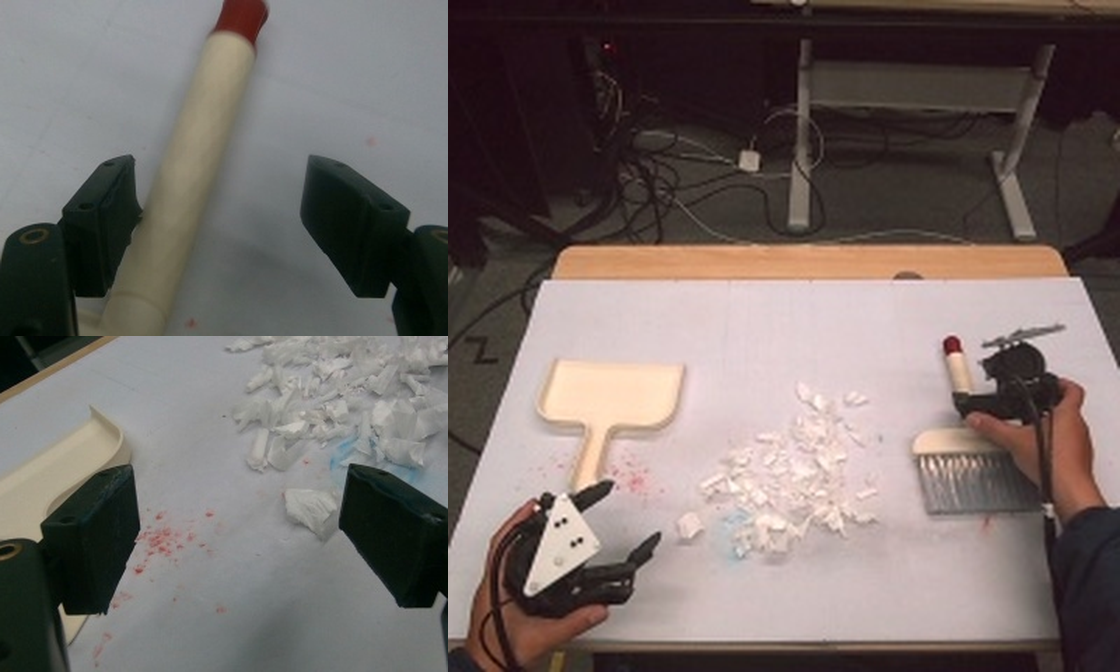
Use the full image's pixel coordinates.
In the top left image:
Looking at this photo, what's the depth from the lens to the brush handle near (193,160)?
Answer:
In this image, the depth of the brush handle near (193,160) is roughly 113mm.
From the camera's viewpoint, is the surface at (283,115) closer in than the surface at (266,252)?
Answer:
Nope
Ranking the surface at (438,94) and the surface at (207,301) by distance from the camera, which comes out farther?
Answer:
Between the surface at (438,94) and the surface at (207,301), the more distant from the lens is the surface at (438,94).
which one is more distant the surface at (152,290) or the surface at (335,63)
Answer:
Comparing the surface at (335,63) and the surface at (152,290), the more distant object is the surface at (335,63).
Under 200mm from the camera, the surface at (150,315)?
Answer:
Yep
